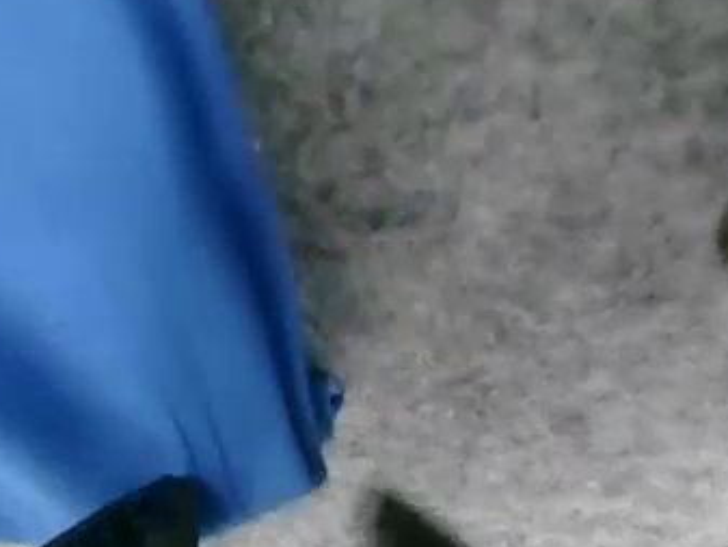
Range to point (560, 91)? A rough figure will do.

Close to 106 mm.

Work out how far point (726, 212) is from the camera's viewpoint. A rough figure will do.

Roughly 95 mm from the viewpoint.

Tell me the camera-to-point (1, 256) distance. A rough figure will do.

About 115 mm.

